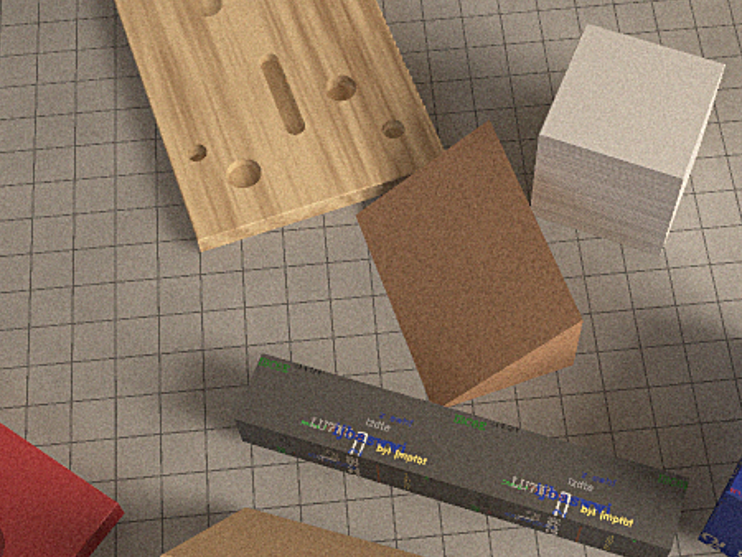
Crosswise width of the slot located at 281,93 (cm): 1
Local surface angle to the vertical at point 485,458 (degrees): 90
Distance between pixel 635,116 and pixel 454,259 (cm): 9
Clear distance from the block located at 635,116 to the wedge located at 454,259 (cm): 1
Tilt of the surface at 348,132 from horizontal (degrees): 0
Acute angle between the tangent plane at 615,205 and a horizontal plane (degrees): 90
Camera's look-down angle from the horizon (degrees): 60
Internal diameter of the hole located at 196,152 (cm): 1
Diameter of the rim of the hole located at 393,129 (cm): 1
